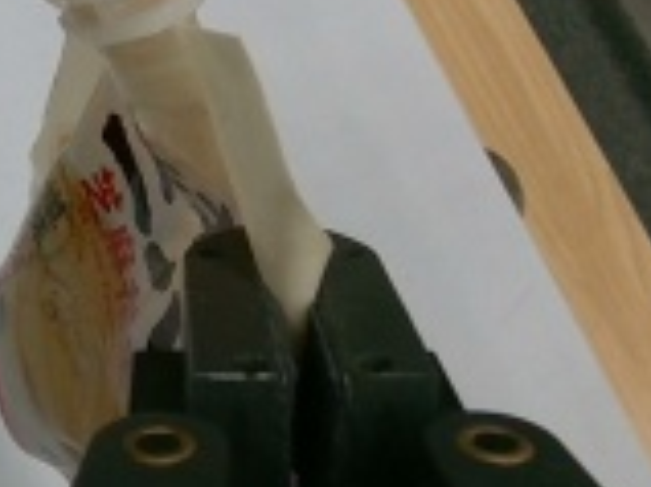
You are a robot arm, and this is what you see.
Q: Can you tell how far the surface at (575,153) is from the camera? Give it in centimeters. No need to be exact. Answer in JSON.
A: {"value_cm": 49}
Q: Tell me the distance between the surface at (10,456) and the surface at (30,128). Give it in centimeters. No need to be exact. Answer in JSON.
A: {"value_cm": 13}
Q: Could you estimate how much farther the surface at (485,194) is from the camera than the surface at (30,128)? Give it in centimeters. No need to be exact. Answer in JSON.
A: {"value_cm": 9}
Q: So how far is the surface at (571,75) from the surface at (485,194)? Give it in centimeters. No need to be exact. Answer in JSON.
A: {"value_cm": 101}
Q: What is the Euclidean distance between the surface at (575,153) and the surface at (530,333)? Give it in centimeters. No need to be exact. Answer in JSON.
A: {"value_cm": 12}
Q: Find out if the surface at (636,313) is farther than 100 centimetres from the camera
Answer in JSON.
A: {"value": false}
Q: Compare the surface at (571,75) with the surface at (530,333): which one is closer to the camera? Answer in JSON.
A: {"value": "surface at (530,333)"}
